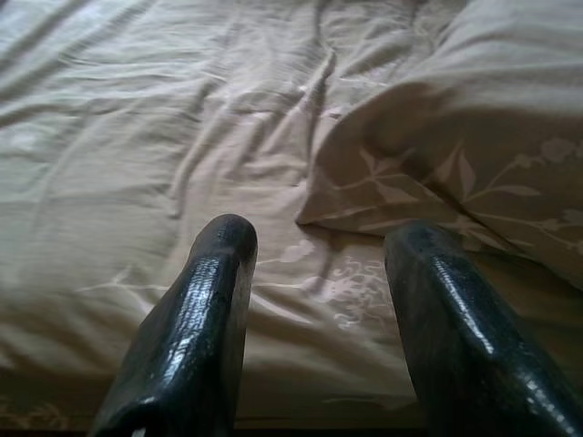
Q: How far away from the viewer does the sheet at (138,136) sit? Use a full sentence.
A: The camera sees the sheet at (138,136) at a depth of 41.0 centimeters.
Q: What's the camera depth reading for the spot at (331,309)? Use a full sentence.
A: The spot at (331,309) has a depth from the camera of 28.7 centimeters.
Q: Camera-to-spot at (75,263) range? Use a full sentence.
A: The depth of the spot at (75,263) is 32.1 centimeters.
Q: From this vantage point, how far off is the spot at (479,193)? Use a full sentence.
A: Seen from the camera, the spot at (479,193) lies at a depth of 26.7 centimeters.
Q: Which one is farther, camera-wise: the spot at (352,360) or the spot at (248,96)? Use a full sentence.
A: Given the spot at (352,360) and the spot at (248,96), the farther one from the lens is the spot at (248,96).
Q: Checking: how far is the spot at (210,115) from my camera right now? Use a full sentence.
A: The distance from the camera to the spot at (210,115) comes out to 42.2 centimeters.
